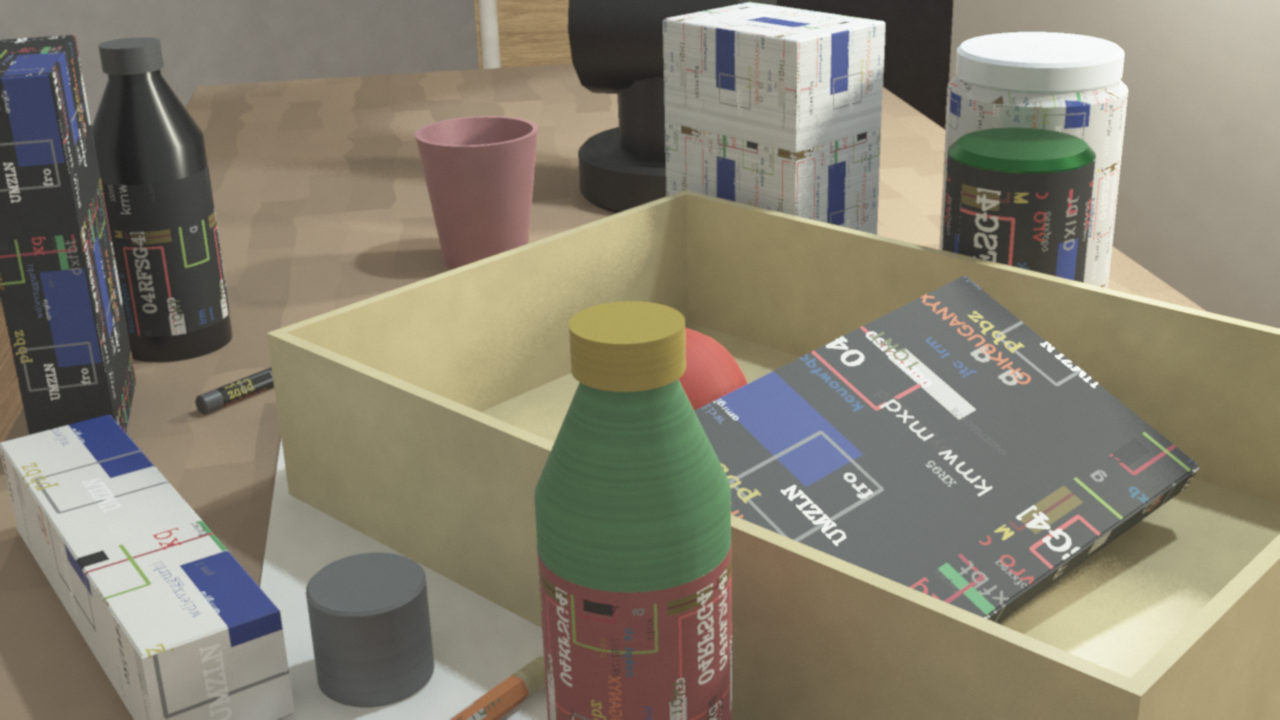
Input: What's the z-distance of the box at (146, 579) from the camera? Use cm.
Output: About 49.5 centimetres.
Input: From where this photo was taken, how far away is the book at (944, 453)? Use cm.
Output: I'd estimate 55.0 centimetres.
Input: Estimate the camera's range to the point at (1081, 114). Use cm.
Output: Around 70.4 centimetres.
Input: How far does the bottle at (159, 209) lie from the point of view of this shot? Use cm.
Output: Roughly 75.1 centimetres.
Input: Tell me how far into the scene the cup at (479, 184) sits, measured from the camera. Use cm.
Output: Around 86.8 centimetres.
